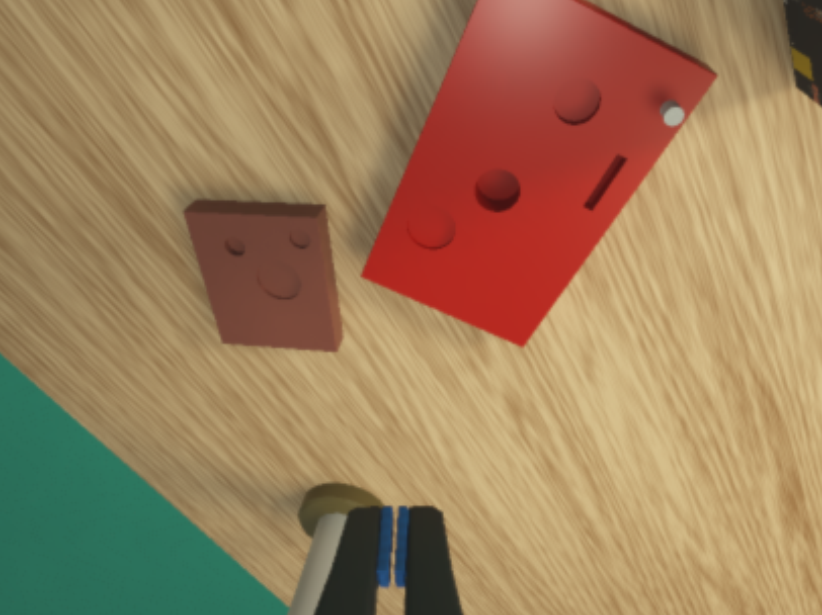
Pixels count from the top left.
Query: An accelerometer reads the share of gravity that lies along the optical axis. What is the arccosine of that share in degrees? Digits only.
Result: 36
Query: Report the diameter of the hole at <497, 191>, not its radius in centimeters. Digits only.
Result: 2.7
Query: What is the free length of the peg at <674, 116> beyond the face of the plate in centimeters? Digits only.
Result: 1.2
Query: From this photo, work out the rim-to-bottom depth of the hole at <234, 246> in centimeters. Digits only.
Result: 0.6
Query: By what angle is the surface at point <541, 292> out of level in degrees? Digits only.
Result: 0
